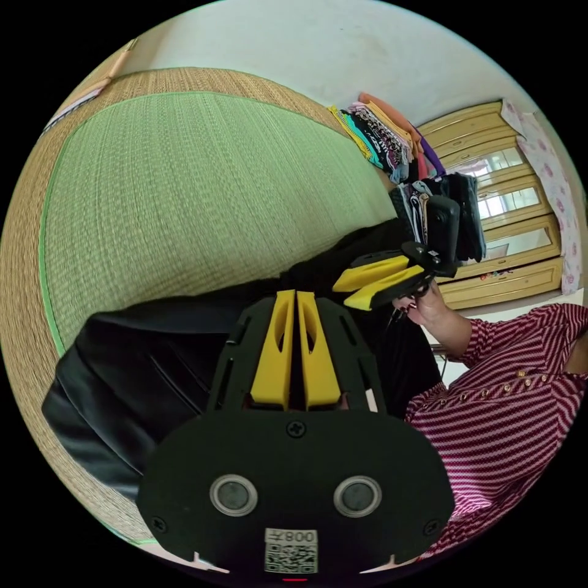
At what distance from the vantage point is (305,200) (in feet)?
0.962

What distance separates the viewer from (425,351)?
385 mm

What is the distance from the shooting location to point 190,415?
114 millimetres

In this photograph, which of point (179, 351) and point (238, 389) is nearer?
point (238, 389)

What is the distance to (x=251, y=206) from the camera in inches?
8.72

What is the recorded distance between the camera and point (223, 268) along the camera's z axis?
7.37 inches

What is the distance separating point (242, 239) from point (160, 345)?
15.4 centimetres

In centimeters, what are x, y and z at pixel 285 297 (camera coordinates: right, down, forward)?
(-0.7, -0.2, 11.8)

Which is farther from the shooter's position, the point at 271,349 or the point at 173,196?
the point at 173,196

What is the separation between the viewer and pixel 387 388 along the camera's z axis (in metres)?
0.355

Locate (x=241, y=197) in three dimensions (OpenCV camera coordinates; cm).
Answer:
(-7.8, -14.6, 21.3)

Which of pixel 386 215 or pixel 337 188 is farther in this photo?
pixel 386 215

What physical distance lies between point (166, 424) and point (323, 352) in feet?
0.491

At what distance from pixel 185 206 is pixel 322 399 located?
0.753 ft

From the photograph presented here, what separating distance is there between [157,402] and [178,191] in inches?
8.89

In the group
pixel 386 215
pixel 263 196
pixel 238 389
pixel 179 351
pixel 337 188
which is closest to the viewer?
pixel 238 389

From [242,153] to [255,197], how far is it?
97mm

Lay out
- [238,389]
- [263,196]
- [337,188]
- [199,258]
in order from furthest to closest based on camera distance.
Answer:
[337,188] → [263,196] → [199,258] → [238,389]

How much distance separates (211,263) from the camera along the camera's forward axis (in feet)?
0.589

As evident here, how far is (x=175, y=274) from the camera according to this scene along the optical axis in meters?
0.153

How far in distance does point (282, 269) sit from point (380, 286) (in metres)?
0.136

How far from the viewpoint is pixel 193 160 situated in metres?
0.166

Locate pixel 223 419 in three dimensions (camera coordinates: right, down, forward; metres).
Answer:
(-0.025, 0.041, 0.048)
